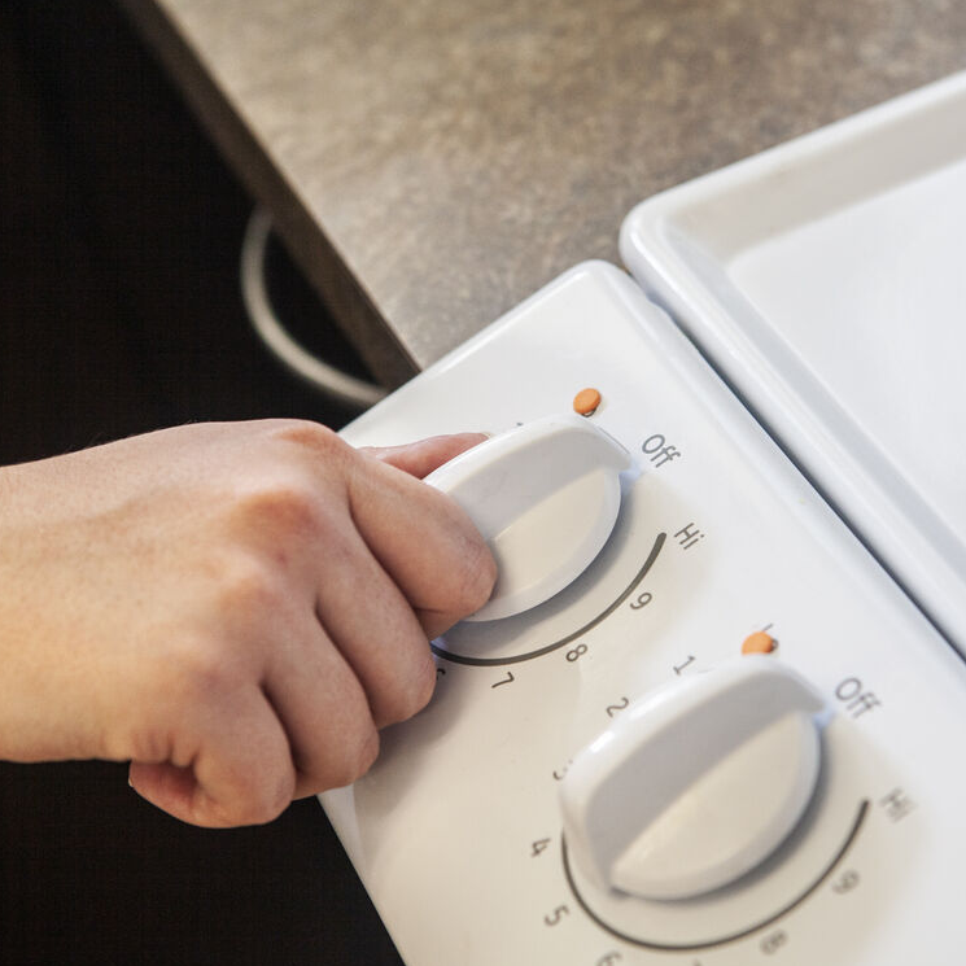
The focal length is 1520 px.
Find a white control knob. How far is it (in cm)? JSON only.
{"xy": [694, 781], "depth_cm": 27.6}
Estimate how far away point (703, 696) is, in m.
0.275
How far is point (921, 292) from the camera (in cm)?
36.2
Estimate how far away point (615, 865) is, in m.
0.272
